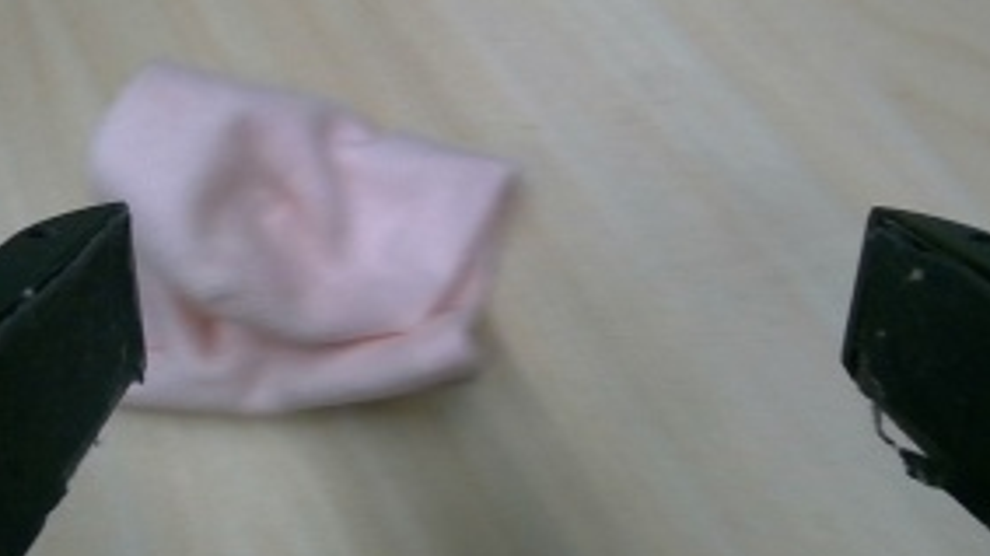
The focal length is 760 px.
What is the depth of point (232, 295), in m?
0.14
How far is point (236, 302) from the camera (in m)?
0.14
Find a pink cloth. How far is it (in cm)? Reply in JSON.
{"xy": [316, 225], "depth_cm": 16.2}
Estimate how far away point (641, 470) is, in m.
0.15
